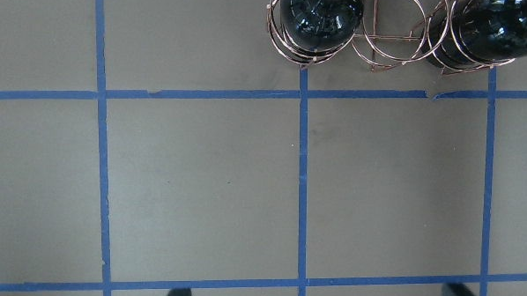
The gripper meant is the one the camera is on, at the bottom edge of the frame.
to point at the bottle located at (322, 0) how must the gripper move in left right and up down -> 1.6 centimeters right and 15.1 centimeters up
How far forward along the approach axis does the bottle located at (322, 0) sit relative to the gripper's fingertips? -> 15.5 centimeters
